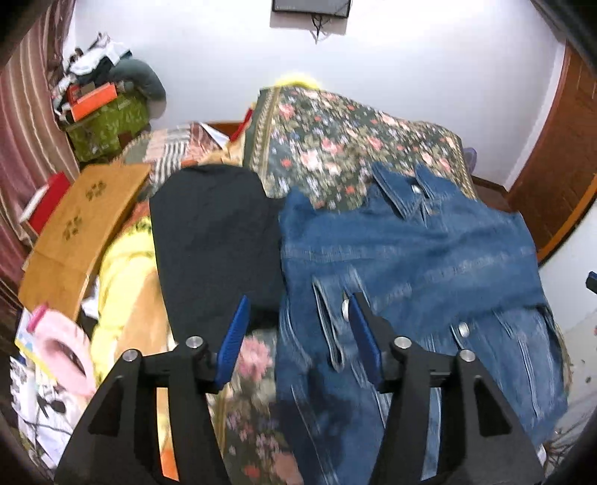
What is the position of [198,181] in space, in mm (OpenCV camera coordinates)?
(-147, -87, 302)

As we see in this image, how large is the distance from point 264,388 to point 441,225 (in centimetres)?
35.3

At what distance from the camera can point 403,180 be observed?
0.354 metres

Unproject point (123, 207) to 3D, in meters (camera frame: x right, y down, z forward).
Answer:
(-0.421, -0.082, 0.426)

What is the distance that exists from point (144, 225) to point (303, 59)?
1244 mm

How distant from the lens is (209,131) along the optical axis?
0.735 metres

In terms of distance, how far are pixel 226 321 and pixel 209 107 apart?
1521mm

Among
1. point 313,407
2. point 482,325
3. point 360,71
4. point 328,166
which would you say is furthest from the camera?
point 360,71

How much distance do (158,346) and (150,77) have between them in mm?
1424

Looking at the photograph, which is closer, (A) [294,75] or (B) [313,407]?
(B) [313,407]

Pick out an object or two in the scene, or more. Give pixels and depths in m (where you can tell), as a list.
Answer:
- floral bedspread (336,149): 0.489 m
- wooden board (78,228)
- black garment (213,238): 0.269 m
- blue denim jacket (410,254): 0.275 m
- green box (108,122)

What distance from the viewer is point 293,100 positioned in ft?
1.721

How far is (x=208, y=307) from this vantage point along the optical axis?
0.755 ft

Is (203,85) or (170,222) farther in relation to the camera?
(203,85)

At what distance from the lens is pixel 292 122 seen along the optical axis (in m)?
0.494

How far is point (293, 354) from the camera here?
0.208 m

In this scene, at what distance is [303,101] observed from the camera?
534 mm

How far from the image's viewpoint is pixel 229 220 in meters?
0.295
